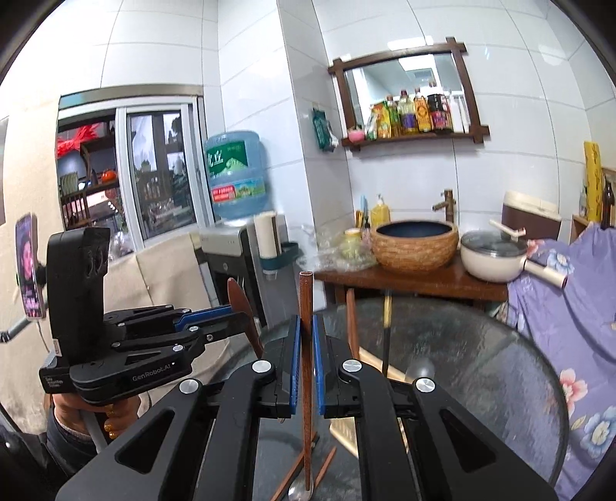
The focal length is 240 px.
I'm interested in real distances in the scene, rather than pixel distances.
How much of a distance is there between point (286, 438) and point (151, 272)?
35.56 inches

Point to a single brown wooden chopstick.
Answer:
(306,366)

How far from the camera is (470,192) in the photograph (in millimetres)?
907

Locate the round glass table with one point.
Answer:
(481, 366)

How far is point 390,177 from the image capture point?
1126 mm

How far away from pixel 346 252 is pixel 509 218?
2.419ft

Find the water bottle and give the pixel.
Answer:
[237, 174]

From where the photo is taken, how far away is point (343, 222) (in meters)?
1.226

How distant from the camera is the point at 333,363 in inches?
3.25

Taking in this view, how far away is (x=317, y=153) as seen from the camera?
0.994 meters

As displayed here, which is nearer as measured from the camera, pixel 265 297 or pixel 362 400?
pixel 362 400

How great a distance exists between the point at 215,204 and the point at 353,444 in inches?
39.21

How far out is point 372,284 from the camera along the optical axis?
0.878 meters

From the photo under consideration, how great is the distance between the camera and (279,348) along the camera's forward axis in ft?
0.306

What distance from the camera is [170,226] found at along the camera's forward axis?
1.013 meters

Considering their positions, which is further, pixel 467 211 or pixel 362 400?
pixel 467 211

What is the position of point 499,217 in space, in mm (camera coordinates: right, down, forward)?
(927, -203, 850)

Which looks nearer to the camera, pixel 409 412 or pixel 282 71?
pixel 409 412

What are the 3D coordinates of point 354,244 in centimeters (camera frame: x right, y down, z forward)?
(20.7, -6.8, 102.6)

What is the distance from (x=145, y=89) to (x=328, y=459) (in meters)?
1.431
